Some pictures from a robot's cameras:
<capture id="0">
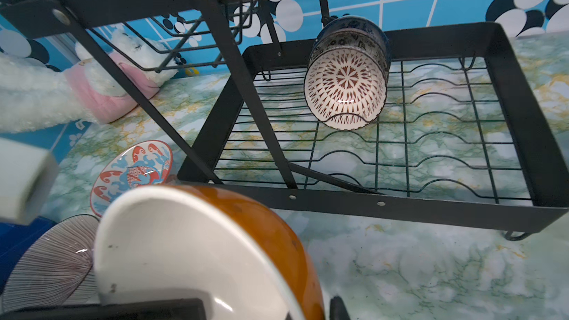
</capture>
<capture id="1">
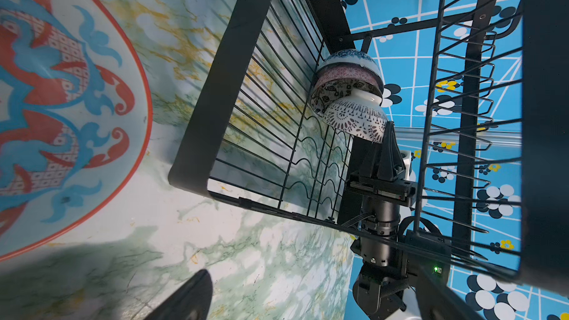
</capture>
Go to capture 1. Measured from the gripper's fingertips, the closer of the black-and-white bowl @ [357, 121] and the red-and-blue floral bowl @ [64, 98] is the red-and-blue floral bowl.
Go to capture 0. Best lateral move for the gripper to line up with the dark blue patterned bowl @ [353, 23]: right.
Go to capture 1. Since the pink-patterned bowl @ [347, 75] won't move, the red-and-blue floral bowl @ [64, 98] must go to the right in the image to meet it.
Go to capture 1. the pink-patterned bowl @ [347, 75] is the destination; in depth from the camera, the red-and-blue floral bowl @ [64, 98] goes farther
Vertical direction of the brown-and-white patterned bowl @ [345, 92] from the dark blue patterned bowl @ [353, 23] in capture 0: down
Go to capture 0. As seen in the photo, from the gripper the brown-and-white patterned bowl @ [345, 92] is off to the right.
